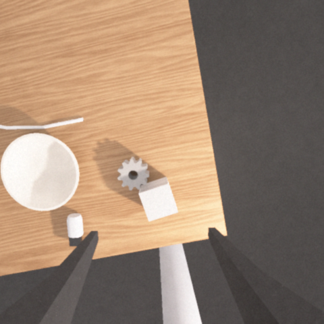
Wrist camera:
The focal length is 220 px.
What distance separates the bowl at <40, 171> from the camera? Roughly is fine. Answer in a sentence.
The range from the camera to the bowl at <40, 171> is 31 centimeters.
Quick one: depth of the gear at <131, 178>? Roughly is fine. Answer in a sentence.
The gear at <131, 178> has a depth from the camera of 30 centimeters.
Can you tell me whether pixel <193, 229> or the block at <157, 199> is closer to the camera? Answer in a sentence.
Measured from the camera, the closer of pixel <193, 229> and the block at <157, 199> is the block at <157, 199>.
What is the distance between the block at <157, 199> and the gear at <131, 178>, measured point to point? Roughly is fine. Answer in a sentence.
A straight line from the block at <157, 199> to the gear at <131, 178> would be 5 centimeters long.
